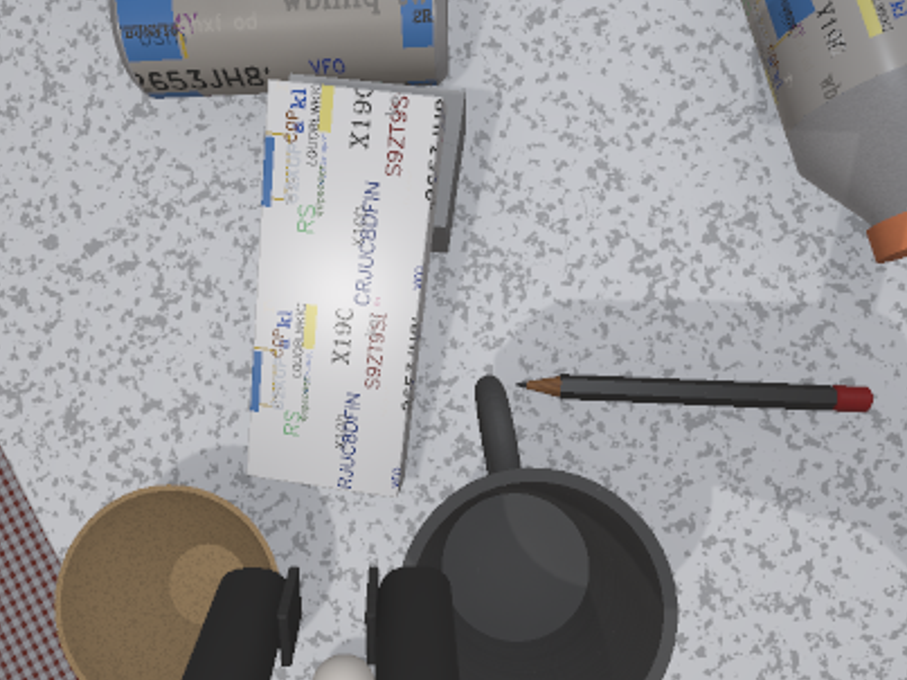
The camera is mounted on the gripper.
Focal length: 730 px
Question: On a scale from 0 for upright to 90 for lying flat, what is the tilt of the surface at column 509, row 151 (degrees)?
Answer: 90°

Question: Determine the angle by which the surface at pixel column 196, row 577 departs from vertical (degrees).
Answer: 90°

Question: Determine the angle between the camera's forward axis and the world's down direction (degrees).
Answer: 10°

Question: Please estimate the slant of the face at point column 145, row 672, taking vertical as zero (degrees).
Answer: 29°

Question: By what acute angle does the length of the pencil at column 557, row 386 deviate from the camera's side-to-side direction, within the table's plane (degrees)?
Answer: 3°

